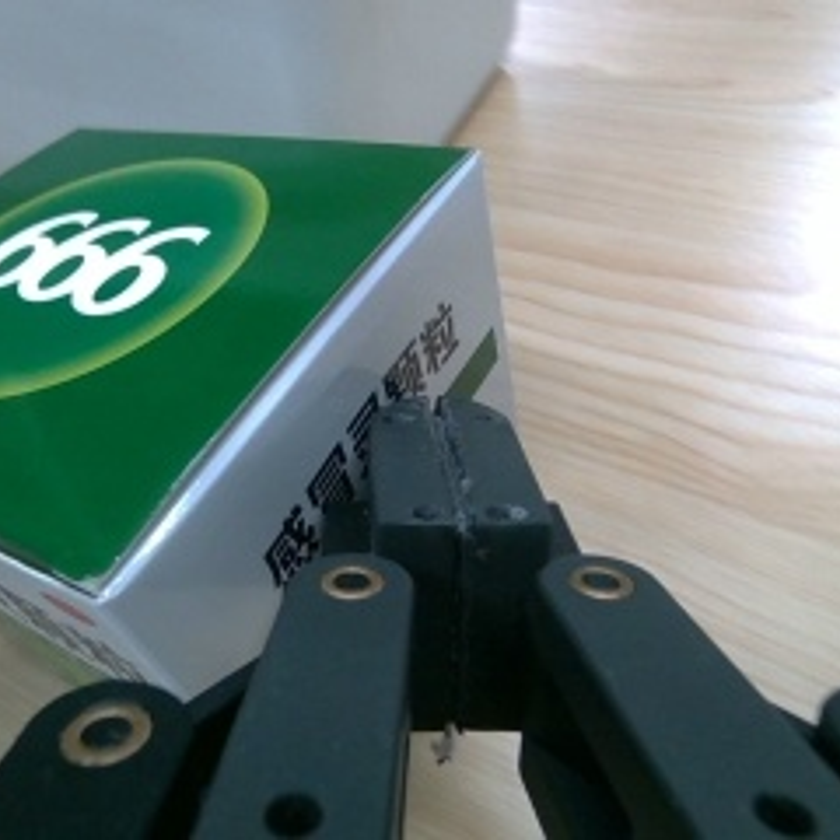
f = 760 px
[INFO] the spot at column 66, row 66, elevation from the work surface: 6 centimeters
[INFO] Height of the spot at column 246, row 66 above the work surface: 6 centimeters
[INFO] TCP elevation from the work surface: 5 centimeters
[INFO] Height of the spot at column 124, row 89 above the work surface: 6 centimeters
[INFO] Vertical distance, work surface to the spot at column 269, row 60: 7 centimeters
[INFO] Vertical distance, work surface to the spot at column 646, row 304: 0 centimeters
